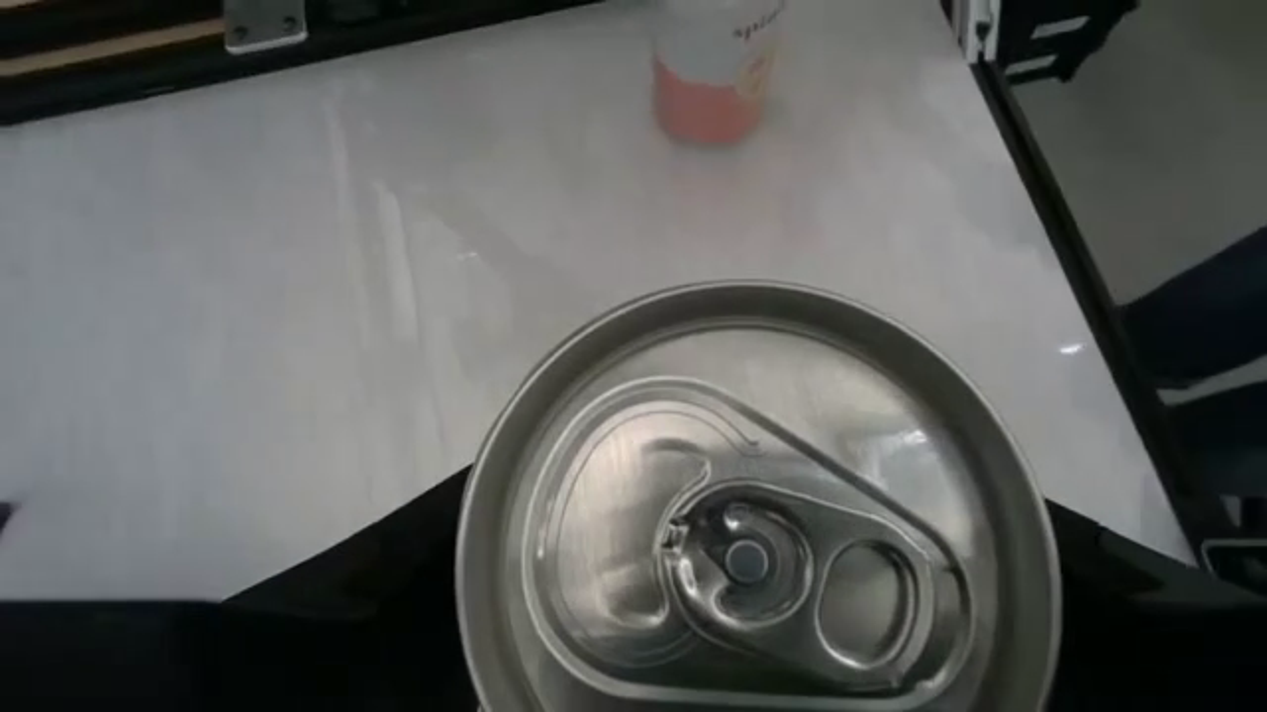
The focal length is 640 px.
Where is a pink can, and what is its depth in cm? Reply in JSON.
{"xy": [715, 32], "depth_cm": 29.4}
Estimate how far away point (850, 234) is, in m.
0.367
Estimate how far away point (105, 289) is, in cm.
37.3
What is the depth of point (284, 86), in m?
0.407
